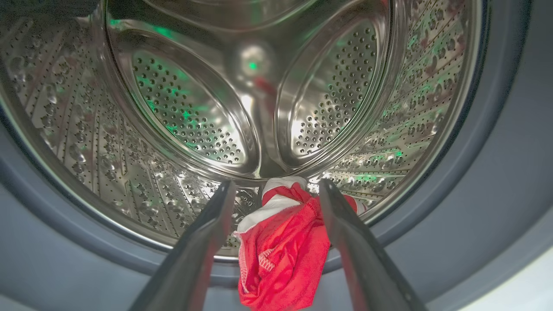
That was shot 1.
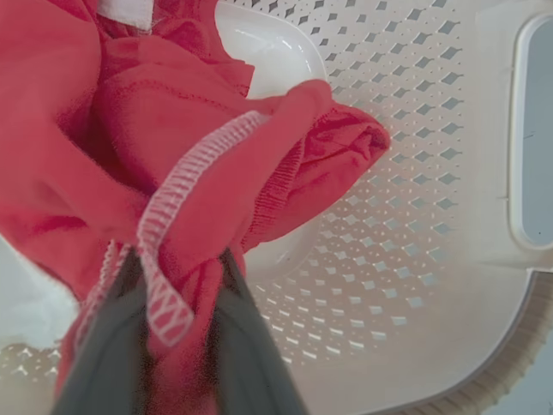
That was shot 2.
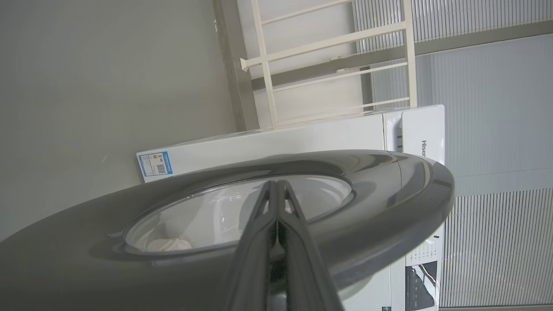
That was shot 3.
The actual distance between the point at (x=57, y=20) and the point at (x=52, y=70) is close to 0.142 m.
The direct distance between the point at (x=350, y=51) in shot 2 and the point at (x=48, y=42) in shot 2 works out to 0.178 m.
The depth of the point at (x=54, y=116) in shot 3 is 0.488 m.
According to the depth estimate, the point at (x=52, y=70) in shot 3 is 0.485 m from the camera.
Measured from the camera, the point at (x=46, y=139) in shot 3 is 0.469 m away.
